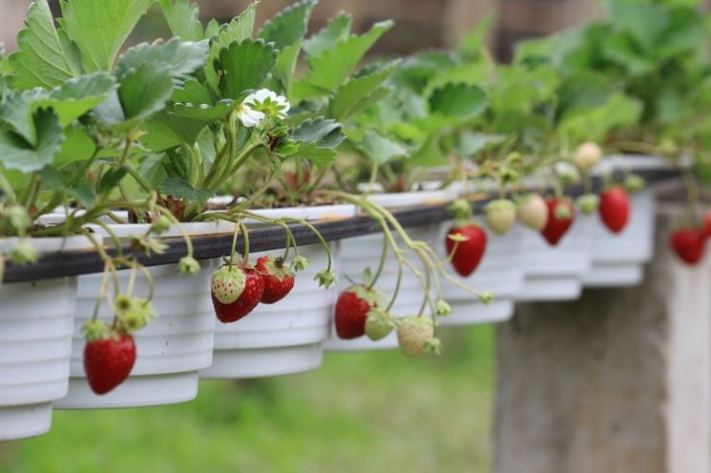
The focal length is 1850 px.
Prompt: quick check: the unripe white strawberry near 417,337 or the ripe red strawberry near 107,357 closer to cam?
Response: ripe red strawberry

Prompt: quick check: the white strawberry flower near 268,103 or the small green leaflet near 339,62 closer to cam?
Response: white strawberry flower

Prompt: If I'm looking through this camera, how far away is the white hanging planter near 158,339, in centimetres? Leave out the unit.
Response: 108.2

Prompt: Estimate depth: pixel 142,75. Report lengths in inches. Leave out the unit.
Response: 38.2

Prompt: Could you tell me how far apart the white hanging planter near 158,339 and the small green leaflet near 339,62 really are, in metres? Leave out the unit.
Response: 0.267

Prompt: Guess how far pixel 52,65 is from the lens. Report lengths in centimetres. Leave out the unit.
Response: 106.1

